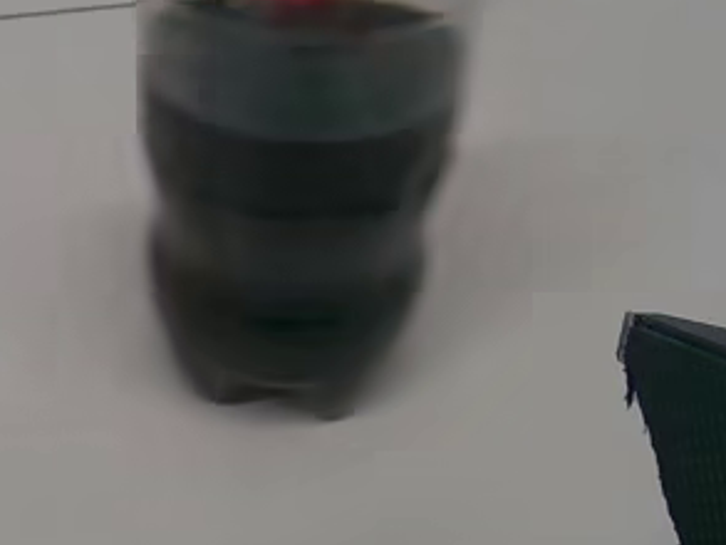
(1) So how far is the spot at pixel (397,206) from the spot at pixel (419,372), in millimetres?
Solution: 58 millimetres.
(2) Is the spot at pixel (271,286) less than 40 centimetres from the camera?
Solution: Yes.
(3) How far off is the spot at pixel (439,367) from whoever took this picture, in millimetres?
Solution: 239 millimetres.
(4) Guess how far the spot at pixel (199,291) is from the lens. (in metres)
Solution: 0.200 metres.
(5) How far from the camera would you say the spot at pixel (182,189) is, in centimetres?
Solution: 18.5 centimetres.
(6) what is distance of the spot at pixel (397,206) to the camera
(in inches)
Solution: 7.7 inches.
